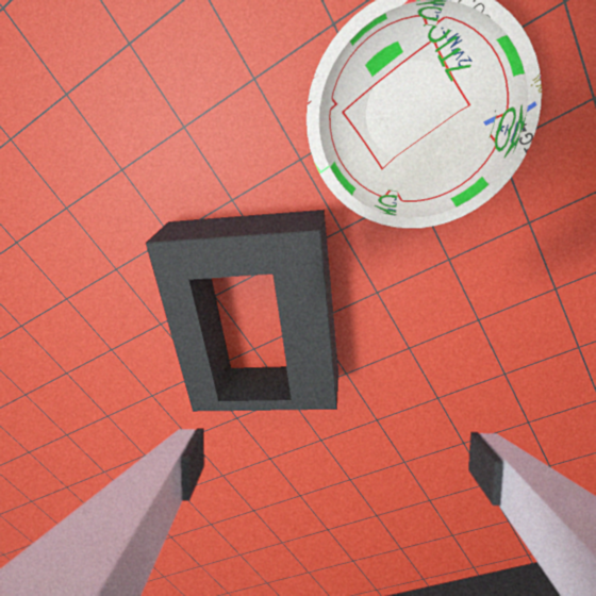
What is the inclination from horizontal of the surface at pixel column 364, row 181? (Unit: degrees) 53
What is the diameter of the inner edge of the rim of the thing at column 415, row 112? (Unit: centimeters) 7.7
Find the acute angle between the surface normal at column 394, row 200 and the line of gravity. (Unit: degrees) 58
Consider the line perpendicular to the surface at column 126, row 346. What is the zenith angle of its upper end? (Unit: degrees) 0
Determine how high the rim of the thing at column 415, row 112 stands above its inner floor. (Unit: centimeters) 2.6
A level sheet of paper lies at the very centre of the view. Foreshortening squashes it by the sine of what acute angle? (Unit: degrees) 61
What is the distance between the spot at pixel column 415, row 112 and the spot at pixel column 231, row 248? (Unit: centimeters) 9.9
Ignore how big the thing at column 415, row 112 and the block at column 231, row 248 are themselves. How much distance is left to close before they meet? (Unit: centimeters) 1.5
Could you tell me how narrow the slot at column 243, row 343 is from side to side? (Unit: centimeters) 4.0
